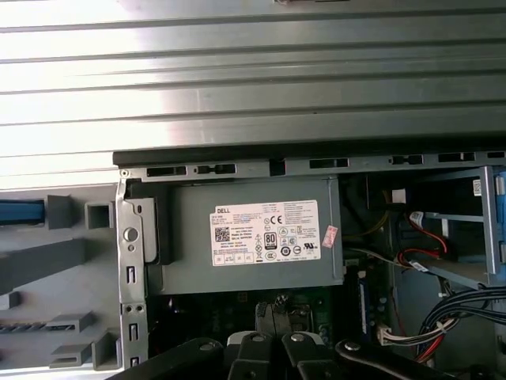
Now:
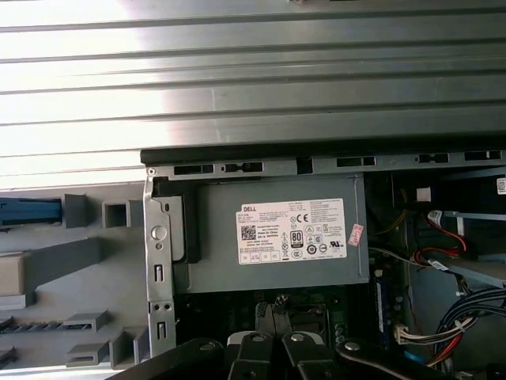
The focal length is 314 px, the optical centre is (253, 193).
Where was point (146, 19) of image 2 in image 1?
[131, 20]
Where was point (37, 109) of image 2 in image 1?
[22, 110]
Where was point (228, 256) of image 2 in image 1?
[202, 258]
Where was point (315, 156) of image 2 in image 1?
[289, 157]
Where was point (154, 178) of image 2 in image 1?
[127, 180]
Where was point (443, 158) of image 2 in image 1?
[417, 160]
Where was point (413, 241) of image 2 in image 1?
[395, 242]
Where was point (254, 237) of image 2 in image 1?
[227, 239]
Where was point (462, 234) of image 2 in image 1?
[446, 235]
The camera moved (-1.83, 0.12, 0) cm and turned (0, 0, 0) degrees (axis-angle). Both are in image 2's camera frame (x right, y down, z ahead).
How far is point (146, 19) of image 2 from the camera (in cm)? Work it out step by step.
Match in image 1: (131, 20)
Lens distortion: small
Corrected for the turn = (131, 20) rotated by (0, 0, 0) degrees = (131, 20)
Parallax in x = 131 - 146 = -15 px
Pixels from centre = 131 - 253 = -122 px
Depth = (focal length · move right - pixels from centre · move ahead) / parallax = (314 · (-1.83) - (-122) · 0) / (-15) = (-574.62 - 0) / (-15) = -574.62 / (-15) = 38.3 cm
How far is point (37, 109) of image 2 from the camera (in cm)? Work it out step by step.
Match in image 1: (22, 110)
Lens distortion: small
Corrected for the turn = (22, 110) rotated by (0, 0, 0) degrees = (22, 110)
Parallax in x = 22 - 37 = -15 px
Pixels from centre = 22 - 253 = -231 px
Depth = (focal length · move right - pixels from centre · move ahead) / parallax = (314 · (-1.83) - (-231) · 0) / (-15) = (-574.62 - 0) / (-15) = -574.62 / (-15) = 38.3 cm
